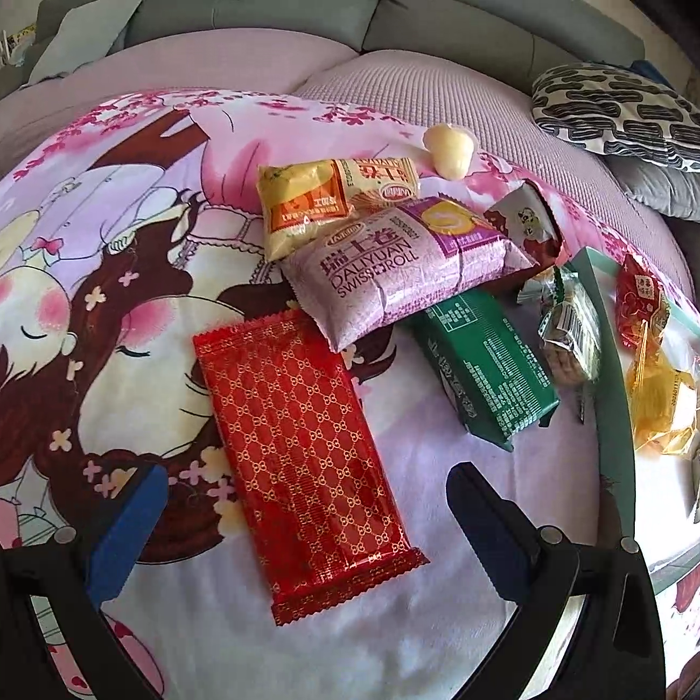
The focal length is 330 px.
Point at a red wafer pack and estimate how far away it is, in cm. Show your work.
Location: (301, 447)
Endpoints: (235, 481), (370, 432)
Apparent size = sqrt((370 - 235)**2 + (481 - 432)**2) = 144 px
Physical size ~ 5.6 cm
Distance = focal length * physical size / apparent size = 330 * 5.6 / 144 = 12.8 cm
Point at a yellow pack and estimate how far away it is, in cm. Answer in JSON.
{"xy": [307, 205], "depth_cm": 14.5}
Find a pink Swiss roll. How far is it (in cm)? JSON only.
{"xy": [393, 270], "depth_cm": 11.5}
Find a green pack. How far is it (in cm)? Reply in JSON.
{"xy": [484, 361], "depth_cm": 12.2}
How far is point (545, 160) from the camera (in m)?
0.263
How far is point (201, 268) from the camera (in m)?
0.158
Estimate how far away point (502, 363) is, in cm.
12.2
